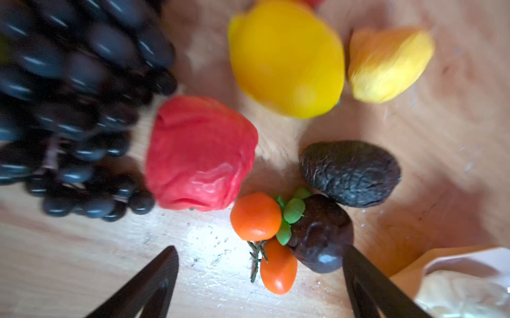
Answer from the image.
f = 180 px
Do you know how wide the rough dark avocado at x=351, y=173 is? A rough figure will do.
approx. 5 centimetres
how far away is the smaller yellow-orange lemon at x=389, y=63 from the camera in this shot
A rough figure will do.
approx. 13 centimetres
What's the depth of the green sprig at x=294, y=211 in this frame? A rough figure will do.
approx. 15 centimetres
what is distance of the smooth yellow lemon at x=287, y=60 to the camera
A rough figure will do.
approx. 10 centimetres
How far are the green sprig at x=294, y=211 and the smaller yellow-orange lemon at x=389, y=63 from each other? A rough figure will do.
approx. 12 centimetres
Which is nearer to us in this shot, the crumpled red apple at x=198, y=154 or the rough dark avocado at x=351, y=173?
the crumpled red apple
